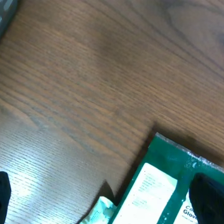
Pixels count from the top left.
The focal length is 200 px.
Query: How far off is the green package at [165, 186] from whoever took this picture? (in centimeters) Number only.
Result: 28.3
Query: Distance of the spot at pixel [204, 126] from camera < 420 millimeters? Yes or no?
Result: yes
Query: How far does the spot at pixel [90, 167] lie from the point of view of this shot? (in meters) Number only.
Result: 0.308
